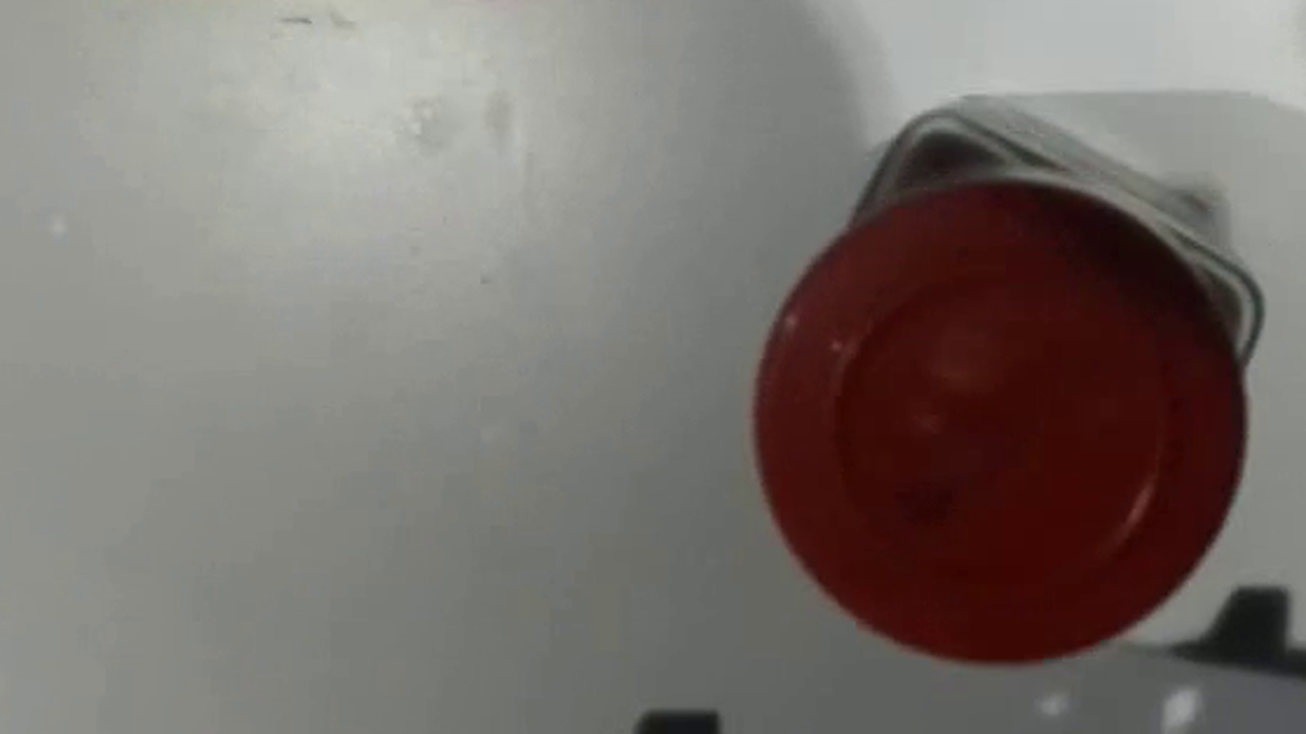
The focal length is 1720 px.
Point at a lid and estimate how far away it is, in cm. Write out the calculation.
Location: (997, 402)
Opposite edges: (829, 251), (1169, 591)
Size in pixels = √((1169 − 829)² + (591 − 251)²) = 481 px
Actual size ≈ 4.3 cm
Depth = focal length × actual size / size in pixels = 1720 × 4.3 / 481 = 15.4 cm
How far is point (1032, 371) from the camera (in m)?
0.148
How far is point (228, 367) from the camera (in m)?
0.272
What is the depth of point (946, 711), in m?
0.274
